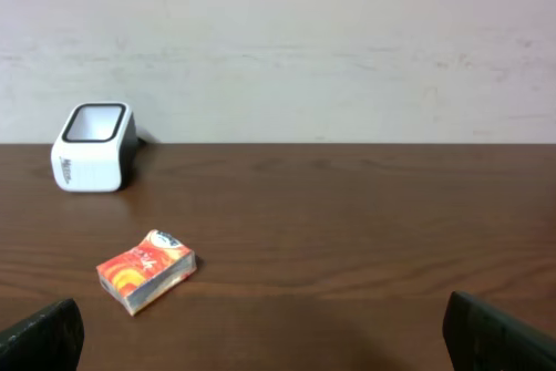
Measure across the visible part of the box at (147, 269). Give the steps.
Actual size ≈ 4.7 cm
Edges: (133, 248), (163, 291)
Apparent size = √((163 - 133)² + (291 - 248)²) = 52 px
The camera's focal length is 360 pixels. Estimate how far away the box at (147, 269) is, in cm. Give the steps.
Depth = focal length · actual size / apparent size = 360 · 4.7 / 52 = 32.5 cm
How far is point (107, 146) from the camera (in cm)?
44.0
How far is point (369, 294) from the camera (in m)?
0.316
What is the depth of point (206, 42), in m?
0.520
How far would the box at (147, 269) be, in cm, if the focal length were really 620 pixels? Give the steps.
Depth = focal length · actual size / apparent size = 620 · 4.7 / 52 = 56.0 cm
